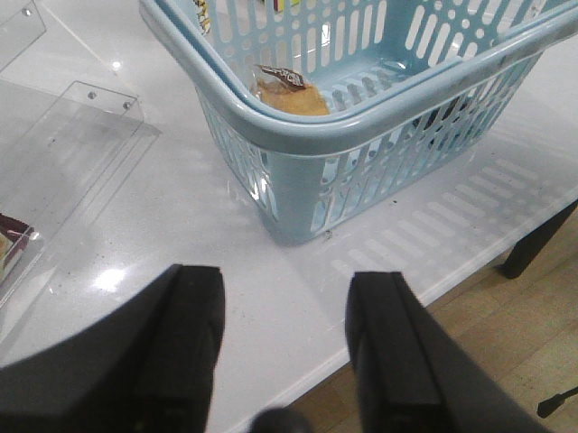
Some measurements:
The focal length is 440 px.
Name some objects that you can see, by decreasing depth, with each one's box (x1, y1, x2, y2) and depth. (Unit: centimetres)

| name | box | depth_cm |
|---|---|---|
| clear plastic container | [0, 0, 158, 307] | 47.0 |
| wrapped snack | [254, 65, 330, 115] | 43.7 |
| wrapped snack | [0, 214, 33, 282] | 38.2 |
| light blue plastic basket | [140, 0, 578, 242] | 25.8 |

